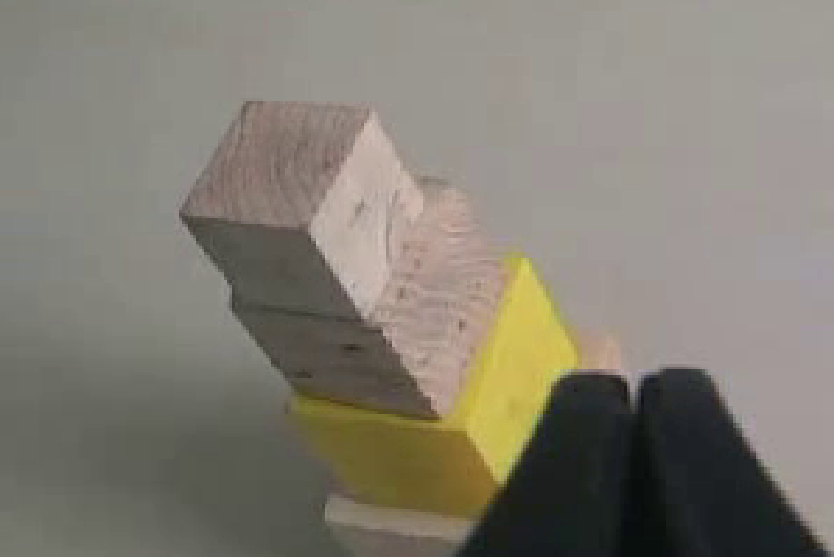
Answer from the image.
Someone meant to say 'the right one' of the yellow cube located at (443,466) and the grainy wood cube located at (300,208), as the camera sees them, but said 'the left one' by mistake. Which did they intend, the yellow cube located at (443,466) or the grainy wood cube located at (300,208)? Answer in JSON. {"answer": "the yellow cube"}
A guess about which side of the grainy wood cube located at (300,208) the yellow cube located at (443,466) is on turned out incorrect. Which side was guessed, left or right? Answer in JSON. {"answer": "left"}
